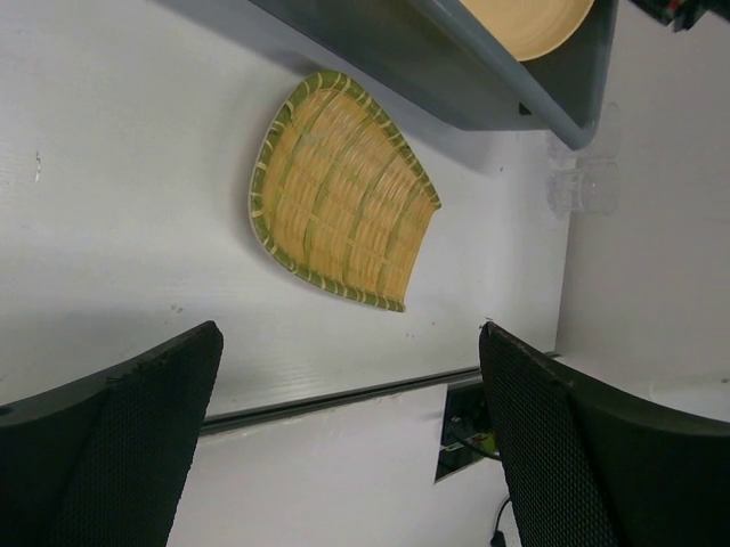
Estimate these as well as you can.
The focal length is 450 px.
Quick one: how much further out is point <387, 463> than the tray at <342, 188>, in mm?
87 mm.
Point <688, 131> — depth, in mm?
714 mm.
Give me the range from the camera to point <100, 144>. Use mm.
267 mm.
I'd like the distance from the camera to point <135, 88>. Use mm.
277 mm.
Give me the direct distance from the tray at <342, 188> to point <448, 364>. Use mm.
284 mm.
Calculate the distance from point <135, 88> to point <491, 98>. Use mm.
286 mm.
